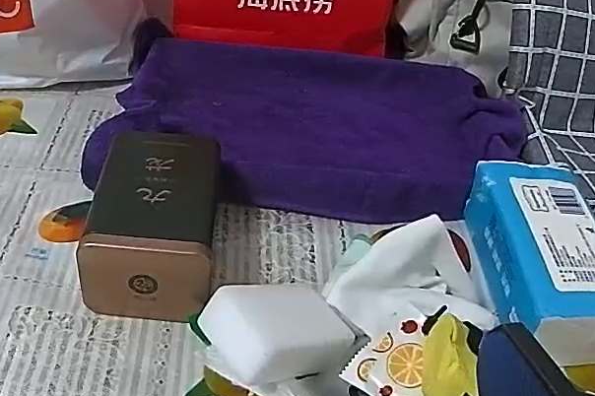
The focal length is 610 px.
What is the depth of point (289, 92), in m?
0.610
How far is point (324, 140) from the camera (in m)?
0.549
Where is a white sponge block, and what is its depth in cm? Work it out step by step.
Position in the image: (279, 325)
Endpoints: (265, 285), (294, 380)
Span in pixels = √((294 − 265)² + (380 − 285)²) = 99 px
True span ≈ 5.5 cm
Depth = focal length × true span ÷ span in pixels = 610 × 5.5 ÷ 99 = 33.9 cm
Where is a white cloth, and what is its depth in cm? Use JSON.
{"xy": [400, 269], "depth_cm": 36.5}
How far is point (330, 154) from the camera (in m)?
0.533
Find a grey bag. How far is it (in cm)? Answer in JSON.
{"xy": [454, 8], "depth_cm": 61.2}
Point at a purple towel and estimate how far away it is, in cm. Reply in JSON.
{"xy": [316, 126], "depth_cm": 56.6}
